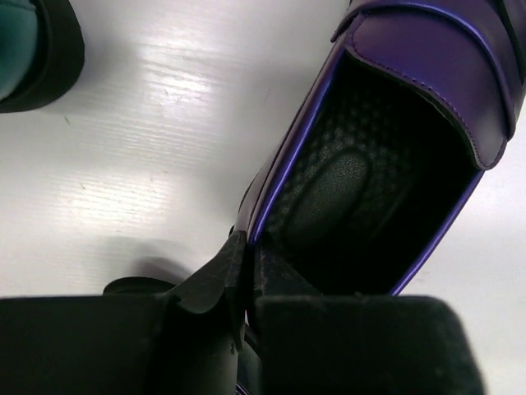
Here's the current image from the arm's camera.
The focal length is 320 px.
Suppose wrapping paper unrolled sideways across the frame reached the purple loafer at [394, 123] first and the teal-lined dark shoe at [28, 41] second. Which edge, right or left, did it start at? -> right
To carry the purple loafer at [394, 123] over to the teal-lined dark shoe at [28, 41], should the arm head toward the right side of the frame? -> no
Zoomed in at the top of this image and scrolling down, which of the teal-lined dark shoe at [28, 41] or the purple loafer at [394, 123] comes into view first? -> the teal-lined dark shoe
